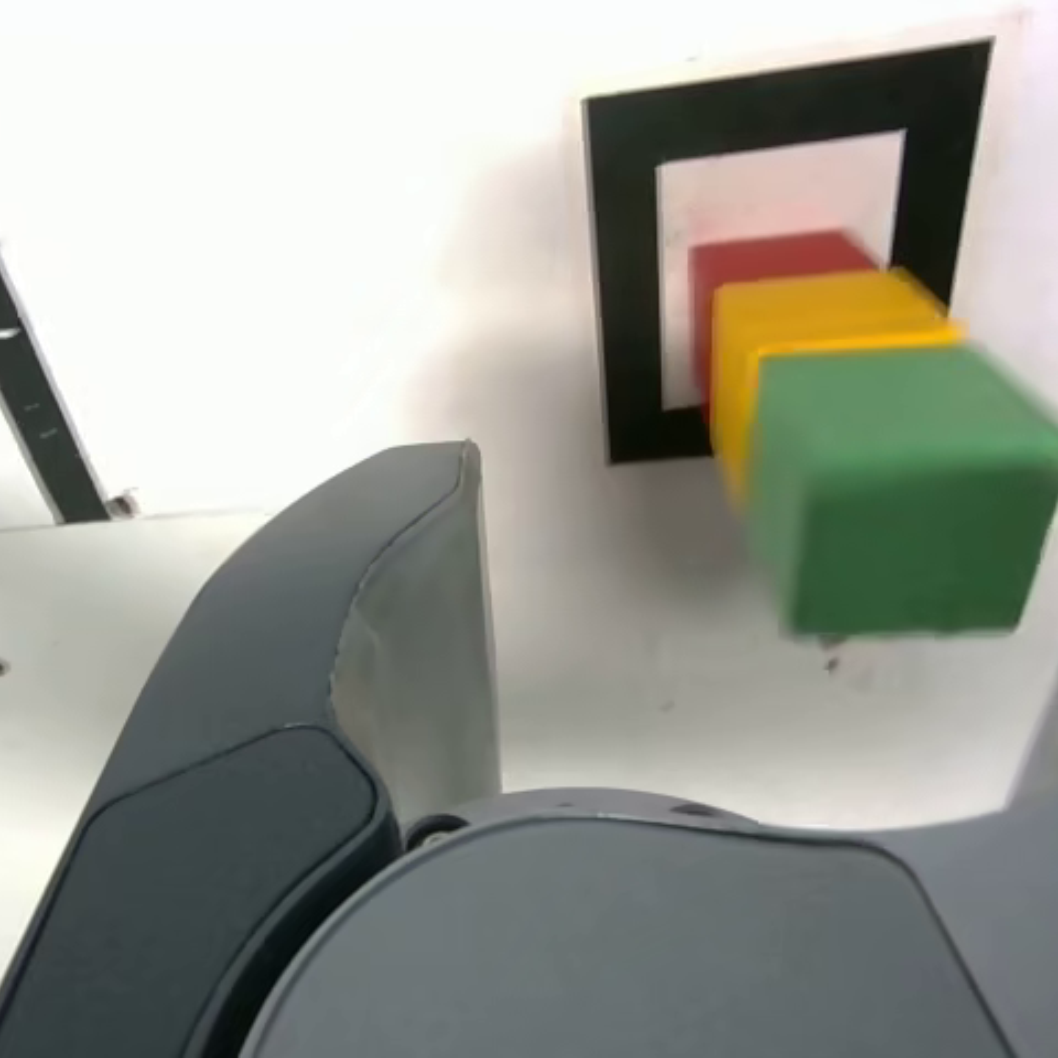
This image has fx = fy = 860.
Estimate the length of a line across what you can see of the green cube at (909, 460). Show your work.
Real size ≈ 5.1 cm
Edges: (906, 350), (916, 632)
Size in the image = √((916 − 906)² + (632 − 350)²) = 282 px
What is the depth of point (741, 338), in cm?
17.9
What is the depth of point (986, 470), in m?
0.129
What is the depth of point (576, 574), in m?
0.295
